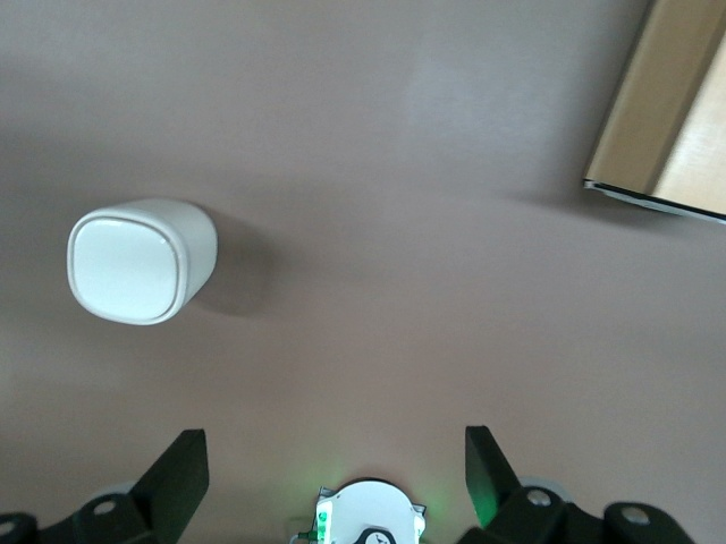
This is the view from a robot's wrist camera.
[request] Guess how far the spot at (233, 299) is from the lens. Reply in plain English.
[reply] About 63.8cm.
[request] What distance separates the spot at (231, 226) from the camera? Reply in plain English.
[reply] 60.4cm, roughly.
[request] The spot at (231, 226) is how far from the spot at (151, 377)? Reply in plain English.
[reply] They're about 28.3cm apart.
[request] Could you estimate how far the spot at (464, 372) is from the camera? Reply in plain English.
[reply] I'd estimate 67.0cm.
